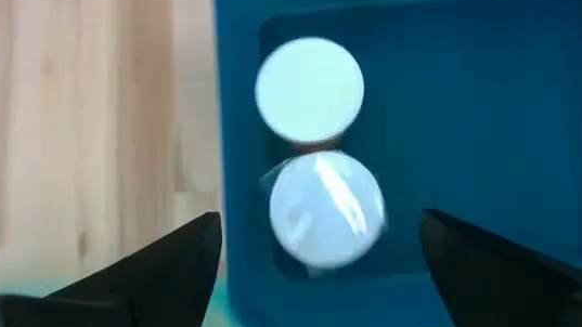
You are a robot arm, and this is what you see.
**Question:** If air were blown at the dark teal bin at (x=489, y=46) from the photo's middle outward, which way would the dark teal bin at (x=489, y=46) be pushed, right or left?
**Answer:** right

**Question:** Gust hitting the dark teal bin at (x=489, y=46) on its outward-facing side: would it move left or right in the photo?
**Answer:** left

